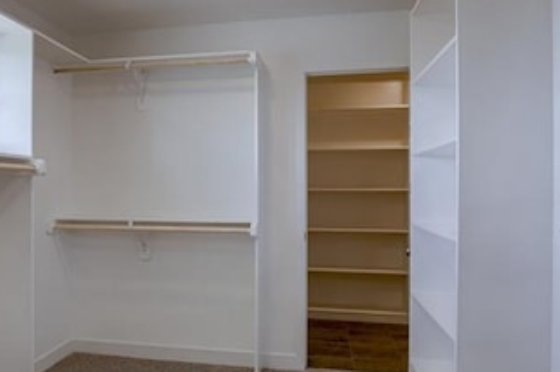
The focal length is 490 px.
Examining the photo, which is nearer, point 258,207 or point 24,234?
point 24,234

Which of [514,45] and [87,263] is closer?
[514,45]

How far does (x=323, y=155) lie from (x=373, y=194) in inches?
24.6

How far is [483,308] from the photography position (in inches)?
69.1

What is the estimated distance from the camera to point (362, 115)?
4965 millimetres

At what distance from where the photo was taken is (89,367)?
327cm

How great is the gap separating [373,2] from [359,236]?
2.38 m

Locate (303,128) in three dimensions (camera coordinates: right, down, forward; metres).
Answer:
(0.14, -0.41, 3.53)

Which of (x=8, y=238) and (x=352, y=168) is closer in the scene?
(x=8, y=238)

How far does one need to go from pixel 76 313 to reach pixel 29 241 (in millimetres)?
1255

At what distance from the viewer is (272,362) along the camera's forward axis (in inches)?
138

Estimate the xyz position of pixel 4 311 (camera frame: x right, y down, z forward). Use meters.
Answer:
(-1.56, 0.71, 2.54)

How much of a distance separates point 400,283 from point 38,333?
10.9ft

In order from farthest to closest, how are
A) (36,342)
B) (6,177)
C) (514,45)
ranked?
(36,342), (6,177), (514,45)

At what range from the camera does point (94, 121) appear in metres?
3.54

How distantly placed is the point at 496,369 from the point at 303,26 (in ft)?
8.39

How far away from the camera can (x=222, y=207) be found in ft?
11.4

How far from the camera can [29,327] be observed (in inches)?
99.4

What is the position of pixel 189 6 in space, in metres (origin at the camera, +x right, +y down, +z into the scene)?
(-0.62, -1.20, 3.19)

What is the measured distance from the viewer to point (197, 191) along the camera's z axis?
138 inches

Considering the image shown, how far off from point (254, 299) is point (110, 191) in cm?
134

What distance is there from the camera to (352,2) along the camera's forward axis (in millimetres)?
3283

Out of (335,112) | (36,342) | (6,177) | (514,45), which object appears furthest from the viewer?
(335,112)
